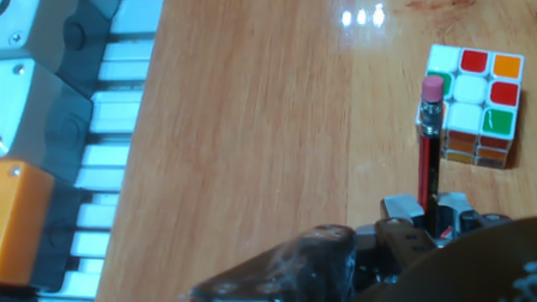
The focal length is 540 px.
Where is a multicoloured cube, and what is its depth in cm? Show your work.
Position in the image: (482, 73)
Endpoints: (462, 162), (478, 49)
Span in pixels = sqrt((478 - 462)**2 + (162 - 49)**2) = 114 px
Physical span ~ 7.4 cm
Depth = focal length * physical span / span in pixels = 540 * 7.4 / 114 = 35.1 cm
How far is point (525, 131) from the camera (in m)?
0.36
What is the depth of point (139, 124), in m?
0.41
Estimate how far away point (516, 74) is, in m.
0.32
